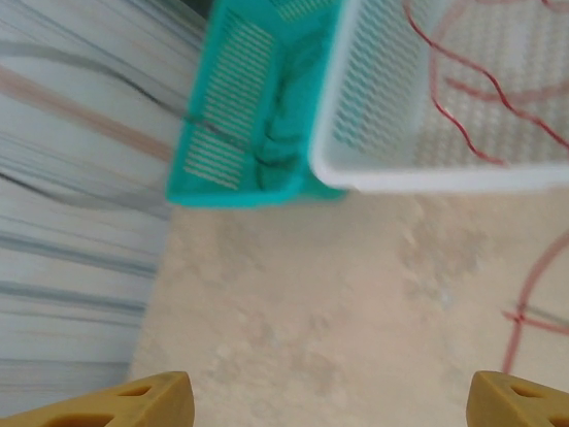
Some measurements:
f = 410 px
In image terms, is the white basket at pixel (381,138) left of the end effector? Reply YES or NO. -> NO.
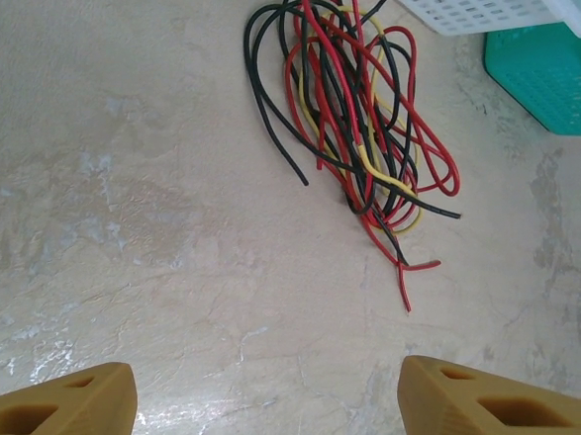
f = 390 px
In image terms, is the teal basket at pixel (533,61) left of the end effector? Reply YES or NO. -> NO.
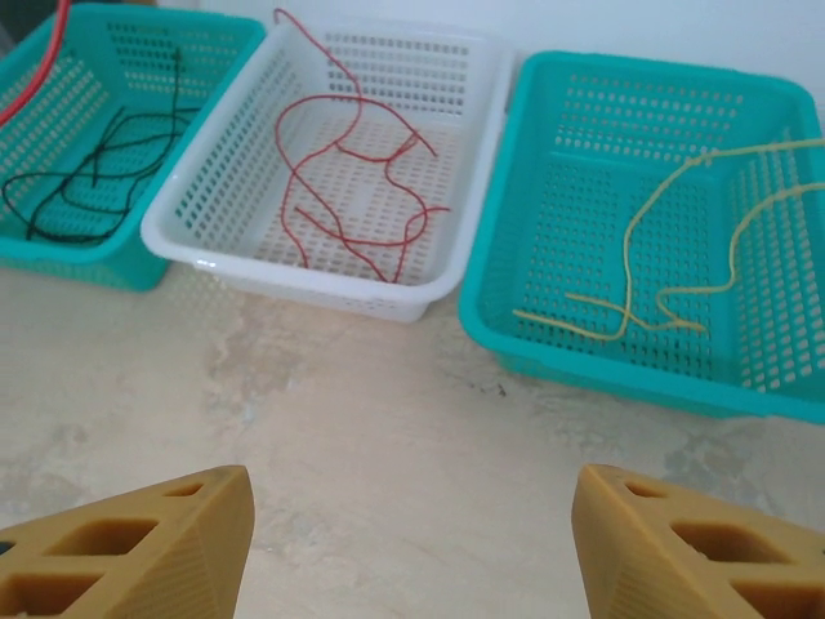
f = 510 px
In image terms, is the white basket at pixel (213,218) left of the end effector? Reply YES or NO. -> YES.
